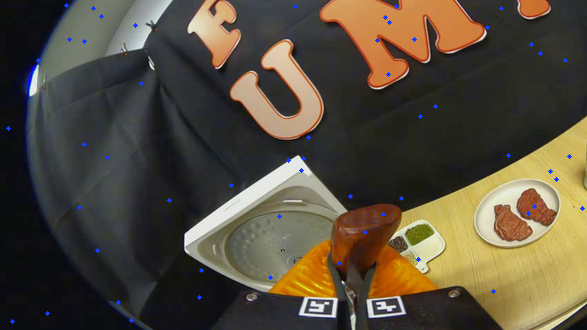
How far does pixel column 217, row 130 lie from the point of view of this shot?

30.6 in

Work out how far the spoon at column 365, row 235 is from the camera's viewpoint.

3.3 in

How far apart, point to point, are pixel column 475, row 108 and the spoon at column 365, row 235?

21.7 in

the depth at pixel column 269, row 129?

26.7 in

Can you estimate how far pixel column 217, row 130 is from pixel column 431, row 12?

31.0 in

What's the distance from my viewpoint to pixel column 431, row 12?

12.1 in

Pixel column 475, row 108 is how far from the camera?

15.5 in

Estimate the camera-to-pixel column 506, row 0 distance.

6.9 in

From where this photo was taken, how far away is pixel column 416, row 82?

16.9 in

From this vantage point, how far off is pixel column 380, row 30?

15.3 in

